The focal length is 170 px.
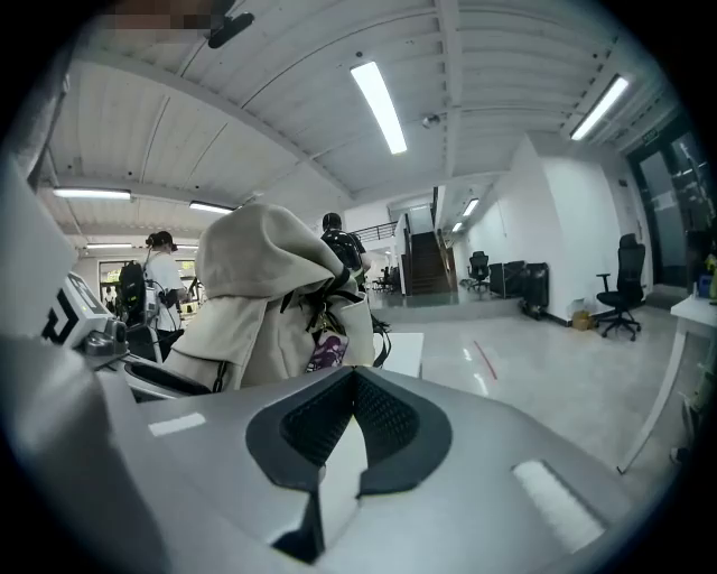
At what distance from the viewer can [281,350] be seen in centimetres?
23.6

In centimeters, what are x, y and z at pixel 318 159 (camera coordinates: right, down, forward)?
(-57.7, -193.8, 225.4)

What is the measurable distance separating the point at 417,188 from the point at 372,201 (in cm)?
94.7

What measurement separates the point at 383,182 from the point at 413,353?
11.583ft

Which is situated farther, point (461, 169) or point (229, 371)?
point (461, 169)

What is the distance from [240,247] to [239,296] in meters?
0.083

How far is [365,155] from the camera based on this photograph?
2.268 m

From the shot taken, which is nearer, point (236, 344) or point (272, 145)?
point (236, 344)

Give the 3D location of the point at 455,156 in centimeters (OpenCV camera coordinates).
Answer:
(155.8, -198.6, 202.5)

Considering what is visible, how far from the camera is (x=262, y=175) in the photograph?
2198 millimetres

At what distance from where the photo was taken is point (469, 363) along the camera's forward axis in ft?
4.879

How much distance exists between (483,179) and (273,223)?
13.757 feet

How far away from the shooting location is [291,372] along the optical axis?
235 millimetres

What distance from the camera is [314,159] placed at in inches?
87.93

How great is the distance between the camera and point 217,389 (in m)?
0.140

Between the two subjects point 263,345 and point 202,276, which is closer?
point 263,345

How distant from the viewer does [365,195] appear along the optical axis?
10.936 ft

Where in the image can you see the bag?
(269, 303)
